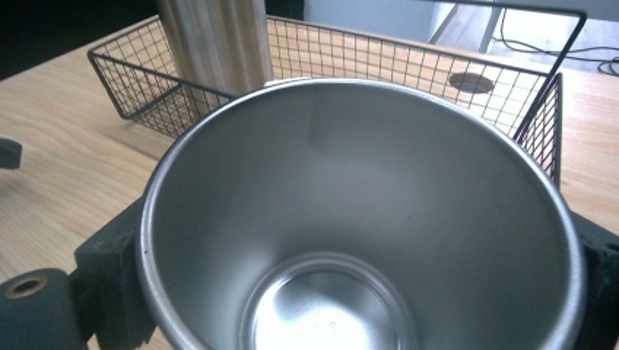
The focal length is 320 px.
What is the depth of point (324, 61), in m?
0.427
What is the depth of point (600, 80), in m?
0.369
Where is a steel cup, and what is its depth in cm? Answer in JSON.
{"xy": [358, 219], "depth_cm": 12.3}
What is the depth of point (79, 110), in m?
0.370
